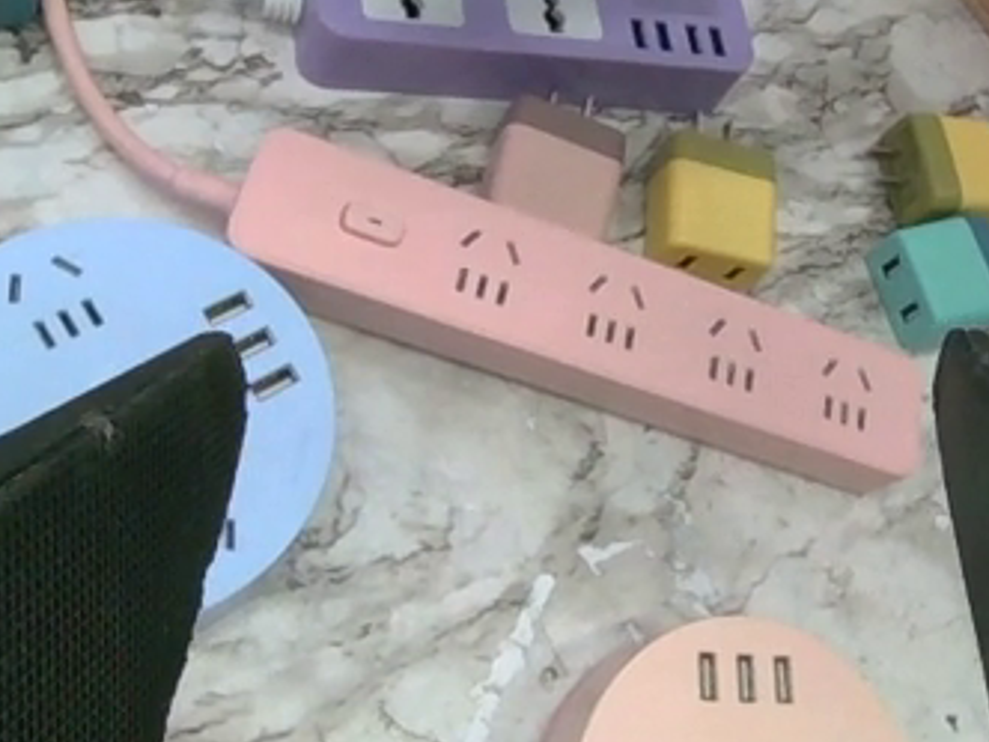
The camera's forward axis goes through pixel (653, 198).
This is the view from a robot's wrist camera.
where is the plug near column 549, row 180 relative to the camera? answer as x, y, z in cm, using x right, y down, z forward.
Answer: (-3.3, -0.6, 41.3)
